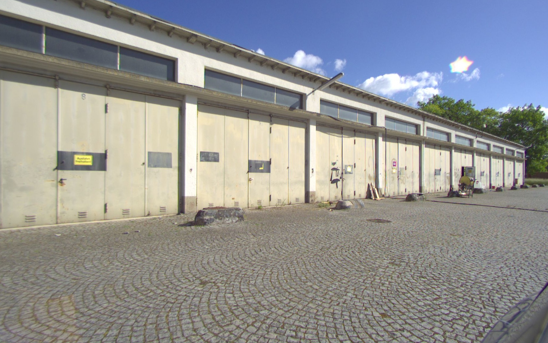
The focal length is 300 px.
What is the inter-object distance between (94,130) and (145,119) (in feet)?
4.64

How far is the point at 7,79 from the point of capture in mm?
6788

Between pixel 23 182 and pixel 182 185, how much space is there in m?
4.00

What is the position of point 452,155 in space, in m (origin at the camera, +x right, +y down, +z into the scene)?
(15.01, -1.28, 25.49)

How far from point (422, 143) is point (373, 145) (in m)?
6.56

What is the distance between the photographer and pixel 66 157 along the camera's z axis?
7.54 meters

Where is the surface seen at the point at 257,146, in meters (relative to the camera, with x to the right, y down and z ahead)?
(-0.64, -0.94, 11.68)

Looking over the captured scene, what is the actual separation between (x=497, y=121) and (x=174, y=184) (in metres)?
54.6

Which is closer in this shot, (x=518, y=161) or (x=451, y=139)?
(x=451, y=139)

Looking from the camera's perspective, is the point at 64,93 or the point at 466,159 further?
the point at 466,159

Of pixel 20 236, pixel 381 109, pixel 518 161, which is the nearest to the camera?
pixel 20 236

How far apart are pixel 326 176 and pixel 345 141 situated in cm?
235

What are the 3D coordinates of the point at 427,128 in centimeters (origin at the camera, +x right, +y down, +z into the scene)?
(1110, -296, 2189)

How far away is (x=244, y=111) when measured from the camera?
37.0 feet

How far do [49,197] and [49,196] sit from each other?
0.10 feet

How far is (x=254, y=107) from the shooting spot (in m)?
11.6

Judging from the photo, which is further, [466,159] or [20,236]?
[466,159]

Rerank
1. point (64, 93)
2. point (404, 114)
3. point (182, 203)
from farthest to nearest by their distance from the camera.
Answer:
point (404, 114) > point (182, 203) > point (64, 93)

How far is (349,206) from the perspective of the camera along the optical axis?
453 inches

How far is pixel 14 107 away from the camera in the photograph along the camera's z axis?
6.85 metres

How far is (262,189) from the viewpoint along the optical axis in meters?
11.8

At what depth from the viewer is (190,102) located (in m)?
9.71

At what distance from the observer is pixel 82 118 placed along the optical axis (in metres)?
7.77
